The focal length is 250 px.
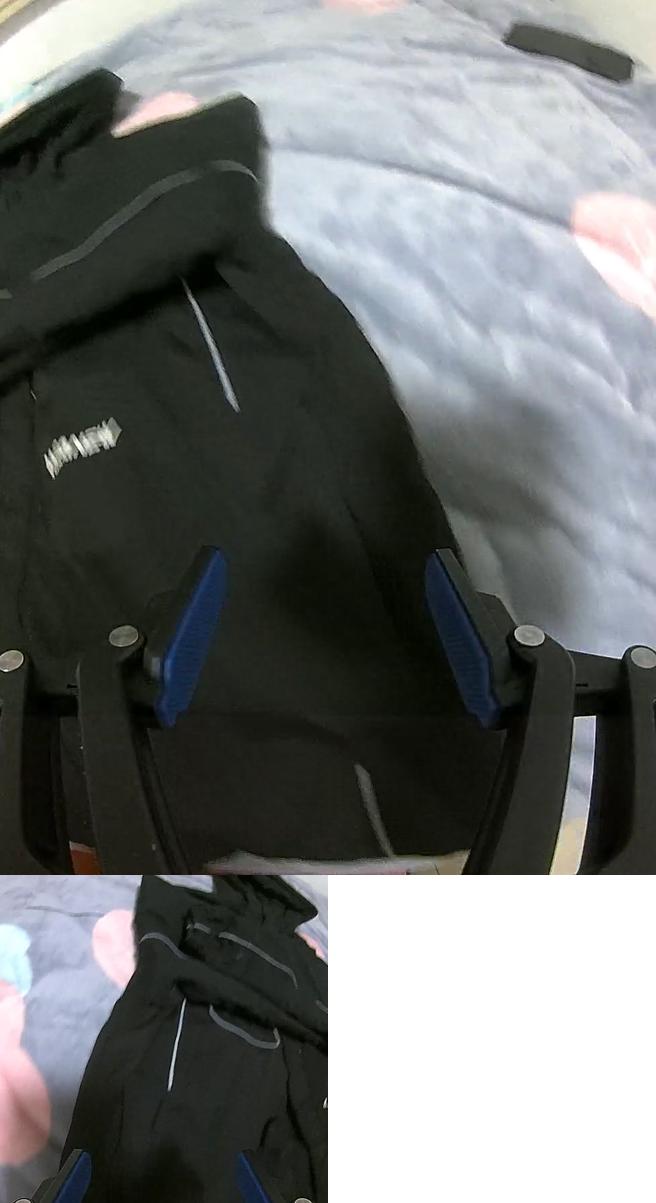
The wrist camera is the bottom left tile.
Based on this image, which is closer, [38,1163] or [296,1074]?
[38,1163]

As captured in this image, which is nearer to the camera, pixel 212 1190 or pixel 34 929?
pixel 212 1190

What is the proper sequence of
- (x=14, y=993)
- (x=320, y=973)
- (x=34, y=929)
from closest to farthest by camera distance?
1. (x=14, y=993)
2. (x=34, y=929)
3. (x=320, y=973)

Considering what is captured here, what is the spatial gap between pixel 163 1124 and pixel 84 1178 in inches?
5.07

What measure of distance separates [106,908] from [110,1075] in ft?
0.838

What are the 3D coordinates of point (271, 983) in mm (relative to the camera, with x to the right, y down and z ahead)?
(143, -79, 316)

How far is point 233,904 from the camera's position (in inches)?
16.52

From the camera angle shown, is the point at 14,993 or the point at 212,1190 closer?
the point at 212,1190

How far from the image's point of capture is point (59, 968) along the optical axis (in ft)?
0.876

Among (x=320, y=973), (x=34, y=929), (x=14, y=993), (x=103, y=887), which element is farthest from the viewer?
(x=320, y=973)

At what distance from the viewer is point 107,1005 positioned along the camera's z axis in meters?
0.266

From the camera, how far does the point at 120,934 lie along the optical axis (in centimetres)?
32.0

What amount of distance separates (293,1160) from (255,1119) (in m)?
0.064

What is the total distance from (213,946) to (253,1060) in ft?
0.497

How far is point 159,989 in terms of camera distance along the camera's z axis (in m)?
0.278

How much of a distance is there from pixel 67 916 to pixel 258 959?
10.42 inches

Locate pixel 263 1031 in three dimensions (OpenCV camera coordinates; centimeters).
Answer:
(13.0, -1.4, 32.0)

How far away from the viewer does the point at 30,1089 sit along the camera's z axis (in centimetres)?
20.0

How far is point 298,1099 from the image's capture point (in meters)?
0.289

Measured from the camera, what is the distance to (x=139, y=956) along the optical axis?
0.294 metres

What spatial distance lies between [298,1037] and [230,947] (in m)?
0.160

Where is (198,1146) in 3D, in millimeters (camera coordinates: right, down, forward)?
(32, 96, 215)

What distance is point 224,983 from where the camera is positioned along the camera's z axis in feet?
0.922
